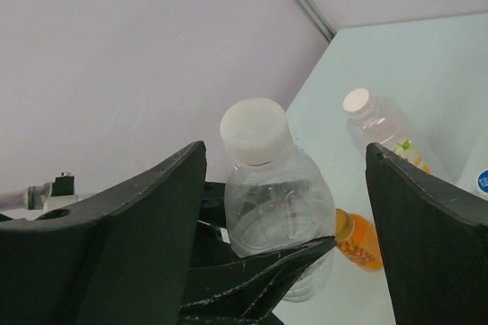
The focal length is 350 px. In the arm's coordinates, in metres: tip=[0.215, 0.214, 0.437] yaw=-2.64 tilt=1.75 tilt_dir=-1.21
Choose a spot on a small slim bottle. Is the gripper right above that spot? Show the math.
Small slim bottle: pixel (356, 237)
Where the gripper would land: below the picture
Offset right in the picture ~ -0.128 m
Offset up in the picture ~ 0.170 m
Picture right, in the arm's axes = (cos(yaw), sin(yaw)) = (cos(-2.64), sin(-2.64)) = (-0.877, -0.481)
Picture up, in the arm's axes = (-sin(yaw), cos(yaw)) = (0.481, -0.877)
Move = offset right * picture right + offset up * picture up = -0.128 * (-0.877, -0.481) + 0.170 * (0.481, -0.877) = (0.194, -0.088) m
Target = tip + move = (0.215, 0.214) + (0.194, -0.088) = (0.409, 0.126) m
Length of the move = sqrt(0.194**2 + (-0.088)**2) = 0.213 m
Lined up (within 0.02 m)? 0.213 >= 0.02, so no
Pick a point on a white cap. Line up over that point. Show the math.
White cap: pixel (254, 130)
Where the gripper would land: below the picture
Offset right in the picture ~ -0.014 m
Offset up in the picture ~ 0.018 m
Picture right, in the arm's axes = (cos(yaw), sin(yaw)) = (cos(-2.64), sin(-2.64)) = (-0.877, -0.481)
Picture up, in the arm's axes = (-sin(yaw), cos(yaw)) = (0.481, -0.877)
Move = offset right * picture right + offset up * picture up = -0.014 * (-0.877, -0.481) + 0.018 * (0.481, -0.877) = (0.021, -0.009) m
Target = tip + move = (0.215, 0.214) + (0.021, -0.009) = (0.236, 0.205) m
Length of the move = sqrt(0.021**2 + (-0.009)**2) = 0.023 m
Already lined up (within 0.02 m)? 0.023 >= 0.02, so no
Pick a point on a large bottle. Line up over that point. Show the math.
Large bottle: pixel (280, 207)
Where the gripper would land: below the picture
Offset right in the picture ~ -0.052 m
Offset up in the picture ~ 0.031 m
Picture right, in the arm's axes = (cos(yaw), sin(yaw)) = (cos(-2.64), sin(-2.64)) = (-0.877, -0.481)
Picture up, in the arm's axes = (-sin(yaw), cos(yaw)) = (0.481, -0.877)
Move = offset right * picture right + offset up * picture up = -0.052 * (-0.877, -0.481) + 0.031 * (0.481, -0.877) = (0.061, -0.002) m
Target = tip + move = (0.215, 0.214) + (0.061, -0.002) = (0.276, 0.212) m
Length of the move = sqrt(0.061**2 + (-0.002)**2) = 0.061 m
Already lined up (within 0.02 m)? 0.061 >= 0.02, so no
